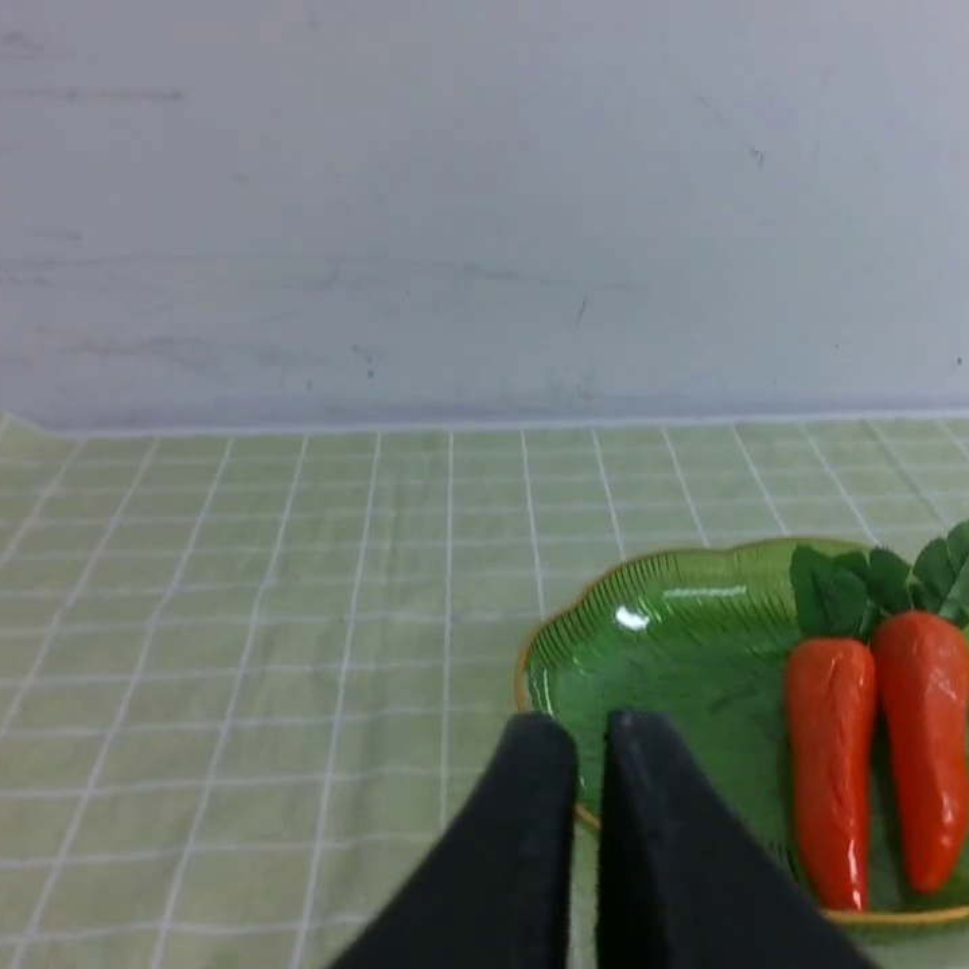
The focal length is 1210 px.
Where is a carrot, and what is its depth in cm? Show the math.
Position in the image: (827, 677)
Opposite edges: (793, 774), (868, 774)
Apparent size = 868 - 793 = 75 px
Real size ≈ 2.8 cm
Depth = focal length * real size / apparent size = 1210 * 2.8 / 75 = 45.2 cm
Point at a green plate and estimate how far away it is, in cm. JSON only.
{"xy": [672, 641], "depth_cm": 56.9}
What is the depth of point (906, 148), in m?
0.774
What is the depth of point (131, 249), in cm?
75.2
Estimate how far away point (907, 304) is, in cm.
83.3
